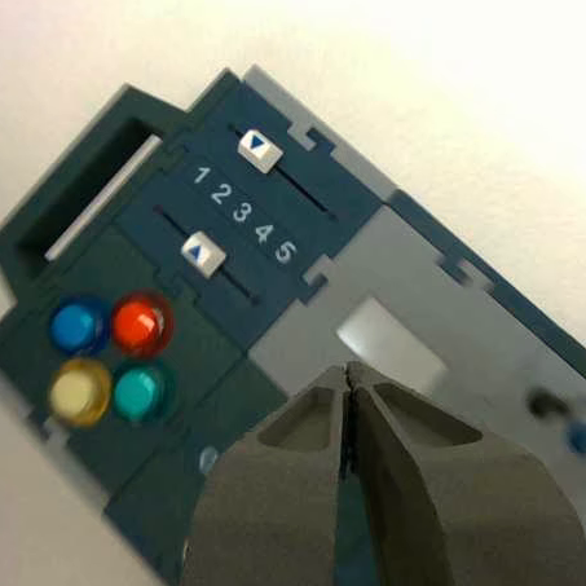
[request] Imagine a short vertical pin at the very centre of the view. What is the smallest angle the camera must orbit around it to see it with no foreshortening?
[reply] approx. 79°
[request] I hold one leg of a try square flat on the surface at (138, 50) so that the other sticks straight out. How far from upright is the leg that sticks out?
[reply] approx. 0°
